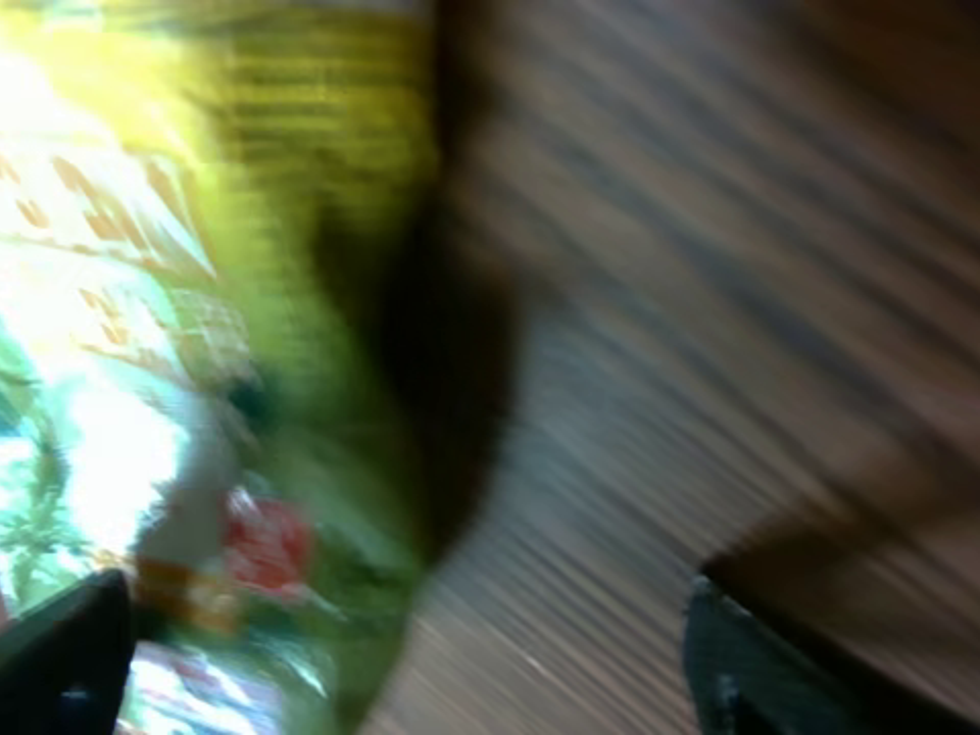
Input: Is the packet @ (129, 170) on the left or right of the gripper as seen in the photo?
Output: left
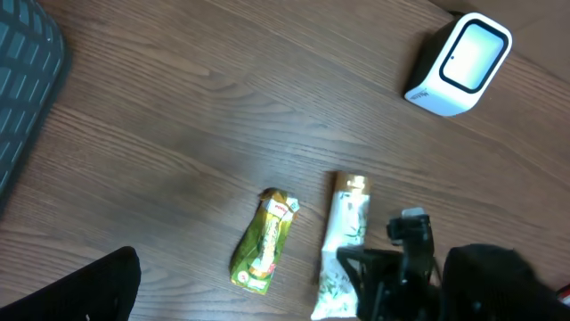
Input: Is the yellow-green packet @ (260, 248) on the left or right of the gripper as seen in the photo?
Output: left
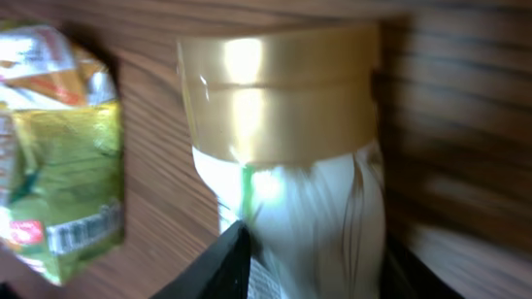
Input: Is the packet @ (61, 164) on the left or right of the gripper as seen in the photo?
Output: left
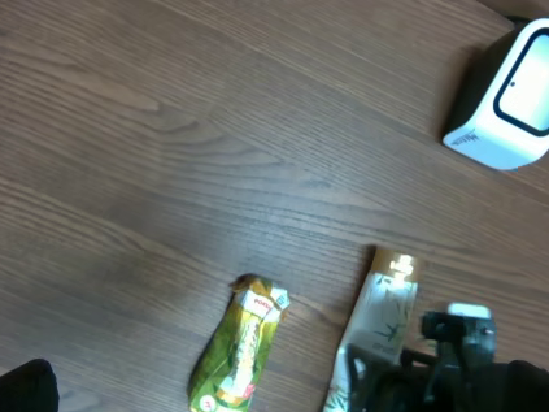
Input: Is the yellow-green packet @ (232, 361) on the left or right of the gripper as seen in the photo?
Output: left
